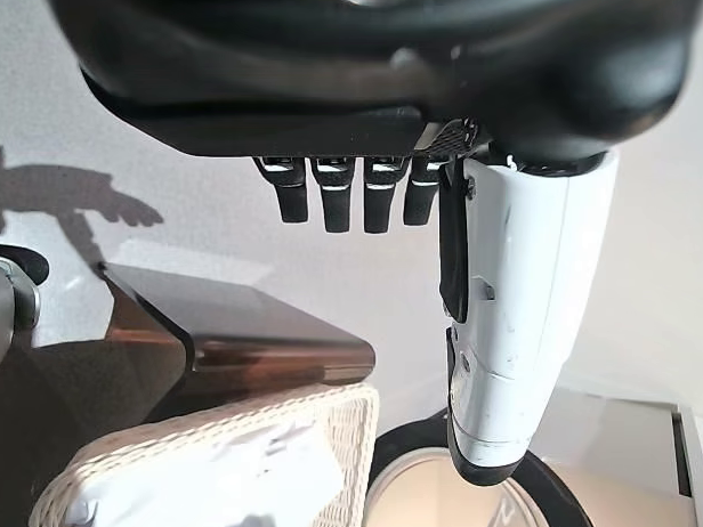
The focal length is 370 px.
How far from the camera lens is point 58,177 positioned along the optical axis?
49.3cm

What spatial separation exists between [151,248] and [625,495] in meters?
1.051

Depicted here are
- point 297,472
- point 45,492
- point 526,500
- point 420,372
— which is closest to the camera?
point 45,492

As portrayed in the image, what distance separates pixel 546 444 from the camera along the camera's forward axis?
101.6 centimetres

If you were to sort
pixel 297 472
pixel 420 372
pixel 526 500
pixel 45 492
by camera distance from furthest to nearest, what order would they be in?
pixel 420 372
pixel 526 500
pixel 297 472
pixel 45 492

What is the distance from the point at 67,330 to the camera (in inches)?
20.77

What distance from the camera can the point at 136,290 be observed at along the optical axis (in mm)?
463

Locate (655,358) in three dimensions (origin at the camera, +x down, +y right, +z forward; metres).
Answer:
(0.346, 1.104, 1.327)

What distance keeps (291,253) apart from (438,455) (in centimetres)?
45.5

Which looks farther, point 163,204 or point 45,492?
point 163,204

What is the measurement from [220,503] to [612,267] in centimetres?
158.6

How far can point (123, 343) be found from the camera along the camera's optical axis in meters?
0.578

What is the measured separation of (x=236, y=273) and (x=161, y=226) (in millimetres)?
153

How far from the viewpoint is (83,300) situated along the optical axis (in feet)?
1.764

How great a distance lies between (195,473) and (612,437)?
1.166 m

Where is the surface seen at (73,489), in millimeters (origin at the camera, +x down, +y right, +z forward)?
(138, -170, 231)

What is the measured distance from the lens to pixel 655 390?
132.3 centimetres

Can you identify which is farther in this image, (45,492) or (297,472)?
(297,472)

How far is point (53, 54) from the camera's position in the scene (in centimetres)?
47.0

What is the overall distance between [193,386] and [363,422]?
187mm

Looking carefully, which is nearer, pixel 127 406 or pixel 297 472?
pixel 297 472

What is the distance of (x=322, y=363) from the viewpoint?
1.366 ft

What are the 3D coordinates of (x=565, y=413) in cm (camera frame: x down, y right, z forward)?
(48.8, 69.5, 120.2)
